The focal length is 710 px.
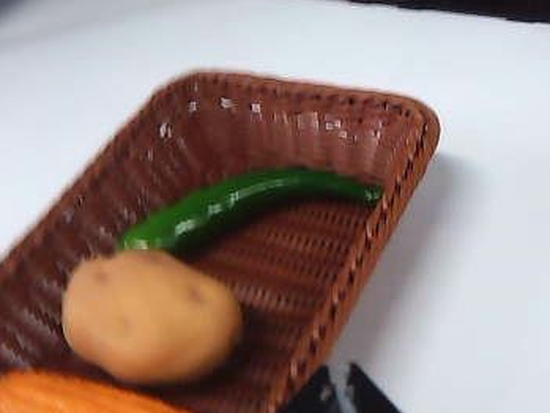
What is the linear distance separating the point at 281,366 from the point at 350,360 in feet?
0.122

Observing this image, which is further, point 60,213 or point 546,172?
point 546,172

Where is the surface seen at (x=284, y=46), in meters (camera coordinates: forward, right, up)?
(0.607, 0.009, 0.134)

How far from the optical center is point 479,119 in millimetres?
490

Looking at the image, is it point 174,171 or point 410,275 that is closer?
point 410,275

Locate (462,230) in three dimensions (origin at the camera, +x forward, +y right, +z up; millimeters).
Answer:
(419, 113, -15)

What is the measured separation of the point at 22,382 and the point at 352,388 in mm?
264

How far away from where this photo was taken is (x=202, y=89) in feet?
1.553

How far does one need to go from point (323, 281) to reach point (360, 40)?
266mm

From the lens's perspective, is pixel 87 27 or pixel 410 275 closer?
pixel 410 275

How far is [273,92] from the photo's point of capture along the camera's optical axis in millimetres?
449

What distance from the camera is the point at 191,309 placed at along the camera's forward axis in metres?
0.332

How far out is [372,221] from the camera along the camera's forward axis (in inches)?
13.77

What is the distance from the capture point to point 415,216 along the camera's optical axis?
17.16 inches

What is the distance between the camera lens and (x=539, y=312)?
36.7 cm

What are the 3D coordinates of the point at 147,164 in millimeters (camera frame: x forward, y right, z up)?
(451, -78, 26)

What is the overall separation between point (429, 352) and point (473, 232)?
0.089m

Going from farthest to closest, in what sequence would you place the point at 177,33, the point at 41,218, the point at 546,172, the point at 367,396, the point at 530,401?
the point at 177,33
the point at 546,172
the point at 41,218
the point at 530,401
the point at 367,396

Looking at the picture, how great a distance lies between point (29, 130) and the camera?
0.593 metres

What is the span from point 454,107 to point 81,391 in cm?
31.9

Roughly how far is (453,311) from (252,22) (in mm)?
362

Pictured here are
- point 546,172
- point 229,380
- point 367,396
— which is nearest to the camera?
point 367,396

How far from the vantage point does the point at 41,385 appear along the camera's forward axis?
0.334 meters
